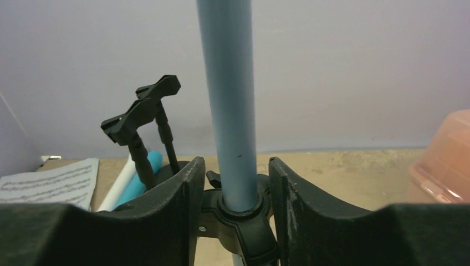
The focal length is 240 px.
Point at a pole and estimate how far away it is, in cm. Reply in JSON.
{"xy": [224, 15], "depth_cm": 8.5}
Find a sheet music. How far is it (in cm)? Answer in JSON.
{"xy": [64, 185], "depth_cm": 55.3}
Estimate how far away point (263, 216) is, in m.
0.131
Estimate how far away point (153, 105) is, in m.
0.366
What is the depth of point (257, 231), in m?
0.124
